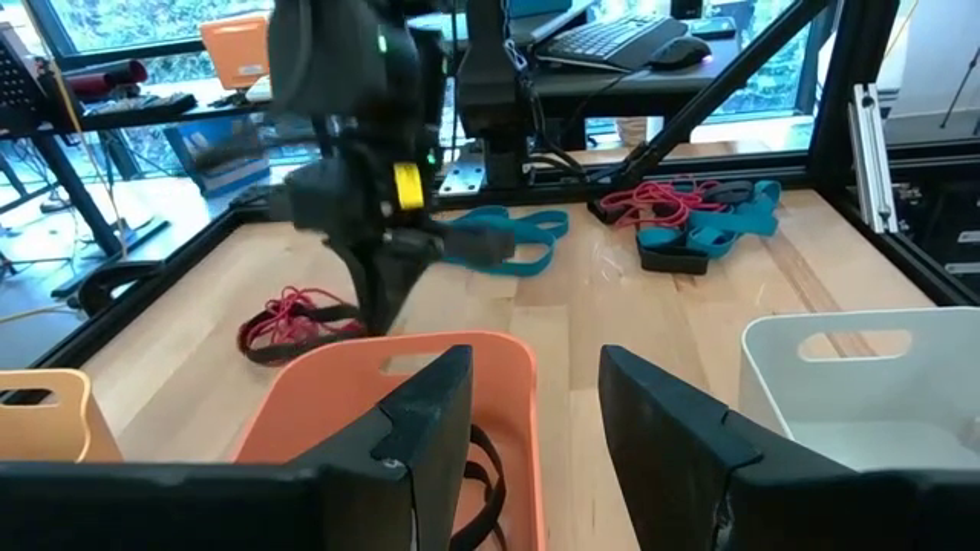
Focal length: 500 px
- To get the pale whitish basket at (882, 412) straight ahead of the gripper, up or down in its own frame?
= down
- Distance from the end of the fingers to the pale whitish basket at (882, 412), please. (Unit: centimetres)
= 28.8
